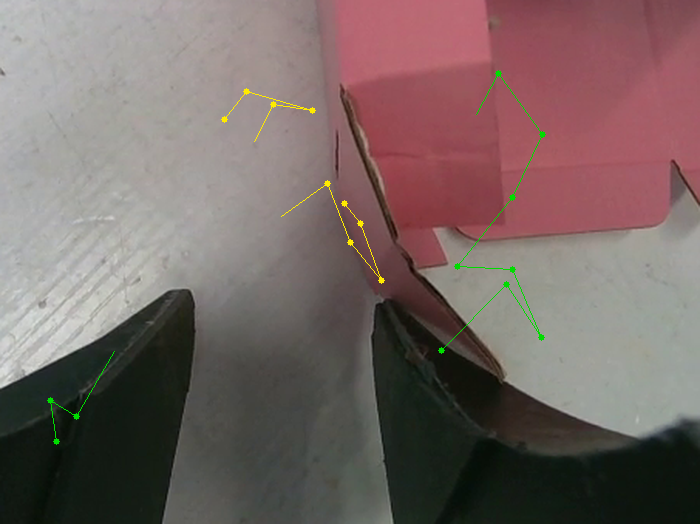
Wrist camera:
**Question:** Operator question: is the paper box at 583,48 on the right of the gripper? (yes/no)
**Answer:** Yes

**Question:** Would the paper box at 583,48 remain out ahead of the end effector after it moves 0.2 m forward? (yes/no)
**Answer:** No

